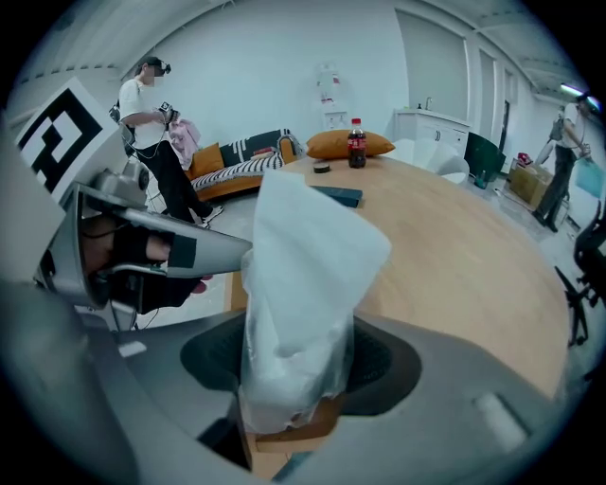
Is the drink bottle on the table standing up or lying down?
It's standing upright.
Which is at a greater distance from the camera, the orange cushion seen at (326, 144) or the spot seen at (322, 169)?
the orange cushion
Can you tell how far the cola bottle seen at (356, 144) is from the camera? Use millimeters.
The depth is 376 millimetres.
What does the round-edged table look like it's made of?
Light wood or wood laminate
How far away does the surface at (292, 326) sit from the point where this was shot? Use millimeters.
Roughly 63 millimetres.
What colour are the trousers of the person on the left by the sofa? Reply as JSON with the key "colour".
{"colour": "black"}
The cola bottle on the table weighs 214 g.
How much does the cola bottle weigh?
214 g
